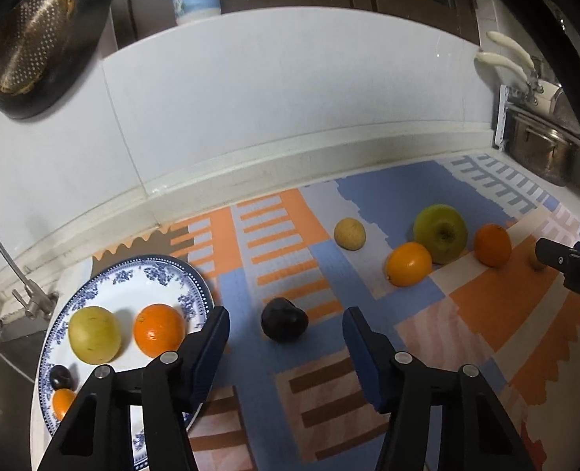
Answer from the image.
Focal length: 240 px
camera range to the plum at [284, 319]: 14.0cm
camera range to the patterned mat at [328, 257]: 20.5cm
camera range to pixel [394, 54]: 26.1cm
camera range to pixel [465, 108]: 34.6cm
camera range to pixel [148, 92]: 21.0cm
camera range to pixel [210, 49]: 20.6cm
